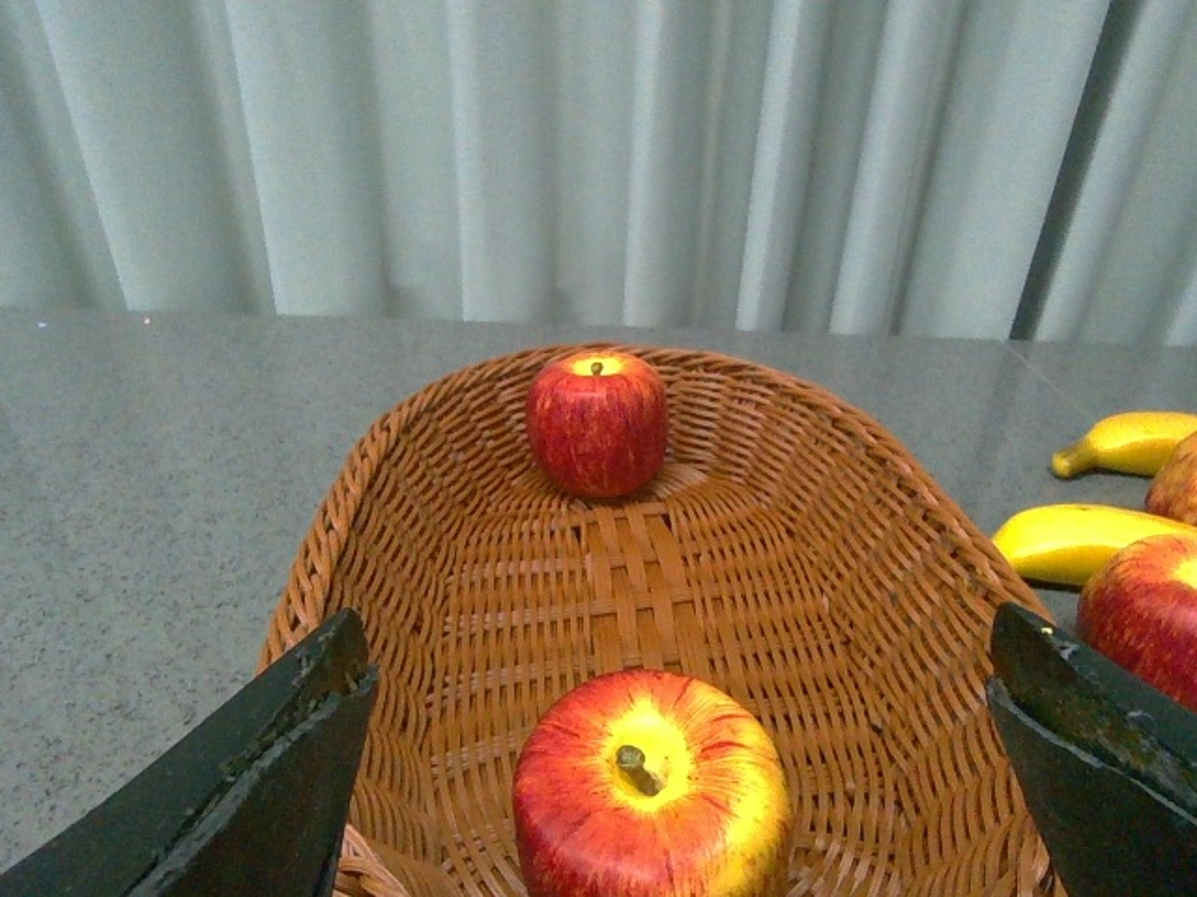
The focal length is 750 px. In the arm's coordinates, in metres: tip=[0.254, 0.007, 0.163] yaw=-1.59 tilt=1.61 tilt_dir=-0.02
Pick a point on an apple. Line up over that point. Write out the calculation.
Apple: at (649, 795)
Going straight down, the gripper lands: below the image
Error right in the image ≈ 0.006 m
Error up in the image ≈ 0.037 m
Image right, in the arm's axes = (cos(yaw), sin(yaw)) = (cos(-1.59), sin(-1.59)) = (-0.019, -1.000)
Image up, in the arm's axes = (-sin(yaw), cos(yaw)) = (1.000, -0.019)
Move = error right × image right + error up × image up = 0.006 × (-0.019, -1.000) + 0.037 × (1.000, -0.019) = (0.037, -0.007) m
Target = tip + move = (0.254, 0.007) + (0.037, -0.007) = (0.291, 0.000) m
Length of the move = √(0.037² + (-0.007)²) = 0.038 m
Already lined up (within 0.02 m)? 0.038 ≥ 0.02, so no
